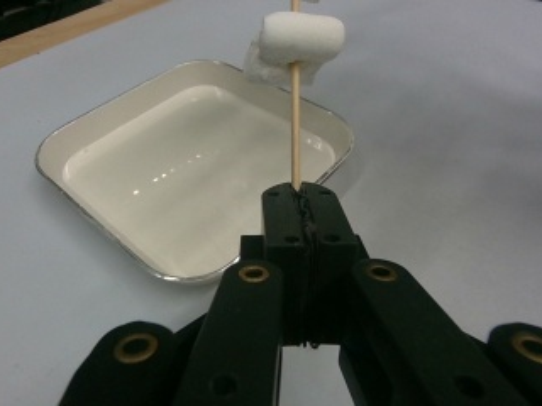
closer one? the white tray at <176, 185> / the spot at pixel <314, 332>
The spot at pixel <314, 332>.

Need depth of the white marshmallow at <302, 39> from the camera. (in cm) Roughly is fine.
It's roughly 11 cm from the lens.

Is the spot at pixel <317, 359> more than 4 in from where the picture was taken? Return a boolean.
True

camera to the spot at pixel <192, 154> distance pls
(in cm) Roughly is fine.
Estimated at 23 cm.

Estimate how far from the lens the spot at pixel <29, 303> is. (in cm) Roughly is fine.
17 cm from the camera.

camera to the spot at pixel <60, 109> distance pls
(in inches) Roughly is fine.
Maybe 10 in.

